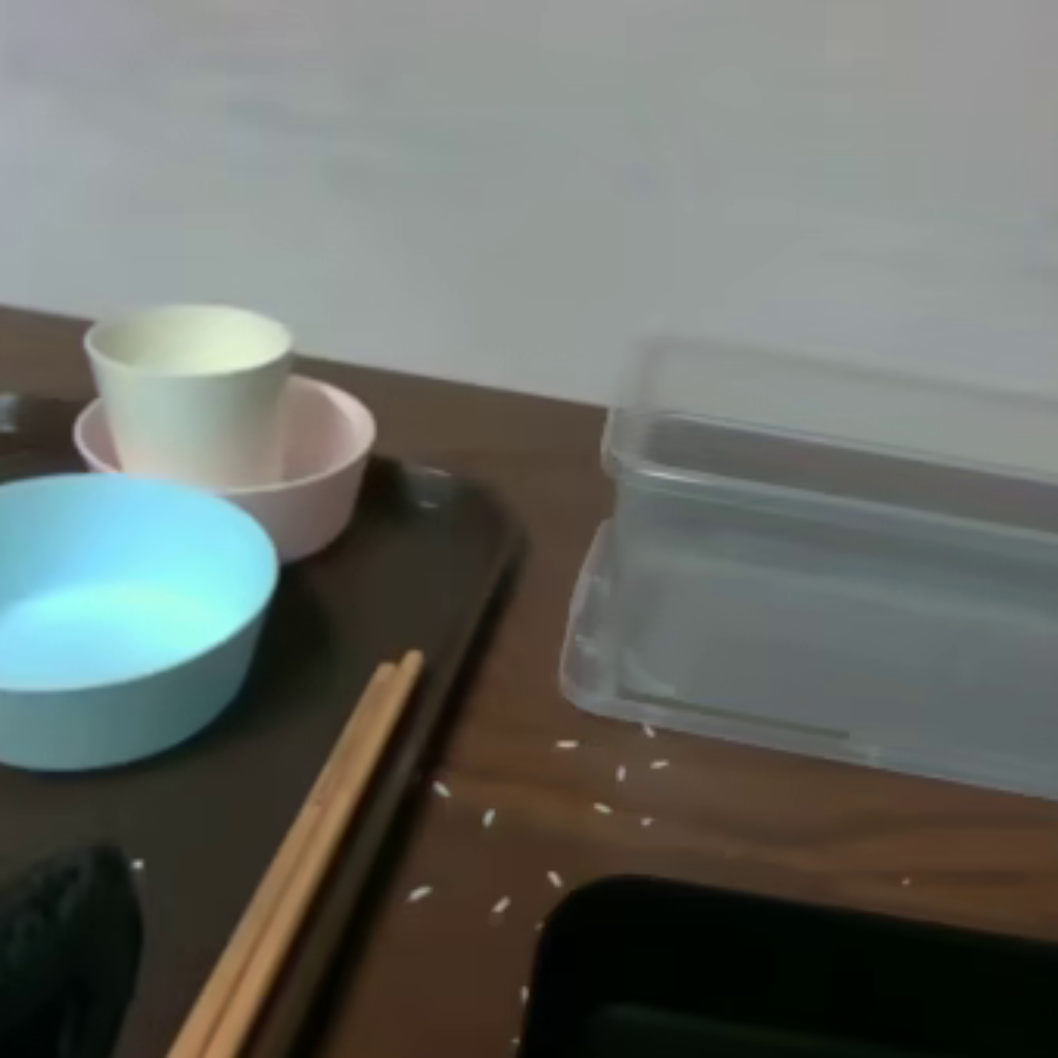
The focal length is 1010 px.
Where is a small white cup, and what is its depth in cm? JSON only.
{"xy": [172, 343], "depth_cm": 40.8}
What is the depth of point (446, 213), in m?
0.58
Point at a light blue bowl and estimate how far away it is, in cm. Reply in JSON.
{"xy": [70, 592], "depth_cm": 36.1}
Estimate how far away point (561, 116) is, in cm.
54.4
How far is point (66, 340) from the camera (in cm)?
59.6
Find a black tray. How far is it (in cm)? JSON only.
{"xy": [393, 592], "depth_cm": 41.7}
